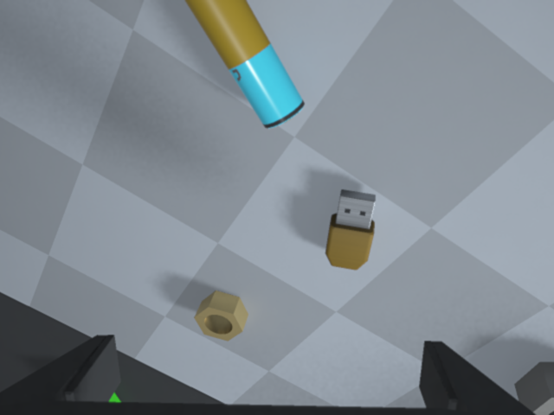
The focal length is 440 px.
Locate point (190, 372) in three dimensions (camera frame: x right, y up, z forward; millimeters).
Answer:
(-46, -88, 236)

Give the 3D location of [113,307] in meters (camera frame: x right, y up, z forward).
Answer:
(-0.079, -0.049, 0.217)

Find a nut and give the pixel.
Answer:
(225,309)

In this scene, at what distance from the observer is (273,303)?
19.3 centimetres

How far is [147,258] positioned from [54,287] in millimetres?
60

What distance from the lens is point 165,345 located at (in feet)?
0.74

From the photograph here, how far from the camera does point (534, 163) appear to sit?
13.2 cm

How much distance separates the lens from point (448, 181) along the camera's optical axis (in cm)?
14.2

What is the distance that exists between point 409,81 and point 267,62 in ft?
0.14

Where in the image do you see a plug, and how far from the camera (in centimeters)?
[351, 230], 15.0 centimeters

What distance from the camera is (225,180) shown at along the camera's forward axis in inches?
6.31

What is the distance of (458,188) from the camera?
14.3 centimetres

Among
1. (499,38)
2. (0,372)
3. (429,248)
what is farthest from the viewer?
(0,372)

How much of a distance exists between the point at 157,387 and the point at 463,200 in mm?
200

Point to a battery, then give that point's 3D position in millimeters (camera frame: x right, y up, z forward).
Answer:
(249,58), at (-7, 41, 119)

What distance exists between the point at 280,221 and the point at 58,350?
166mm

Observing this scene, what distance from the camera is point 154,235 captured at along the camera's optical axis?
0.18m

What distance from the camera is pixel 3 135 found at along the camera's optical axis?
17.0 cm

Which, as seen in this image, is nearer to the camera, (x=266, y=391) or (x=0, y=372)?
(x=266, y=391)
